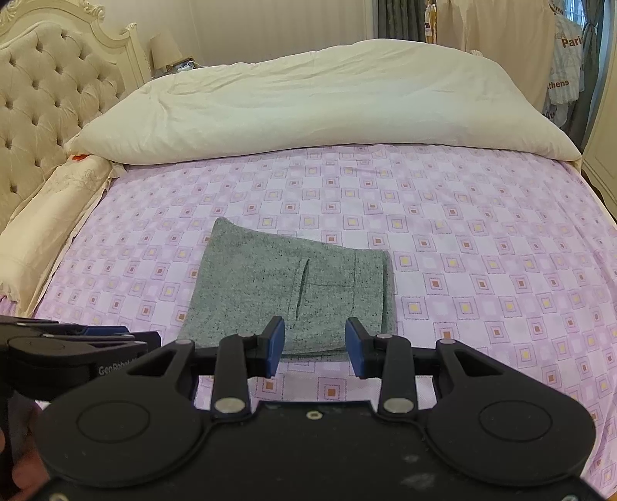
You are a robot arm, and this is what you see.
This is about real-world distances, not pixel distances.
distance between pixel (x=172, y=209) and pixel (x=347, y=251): 428mm.
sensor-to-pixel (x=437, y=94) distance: 720mm.
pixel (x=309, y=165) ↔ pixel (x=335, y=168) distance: 63mm.
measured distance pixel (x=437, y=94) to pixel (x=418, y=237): 572mm.
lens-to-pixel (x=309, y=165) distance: 647mm.
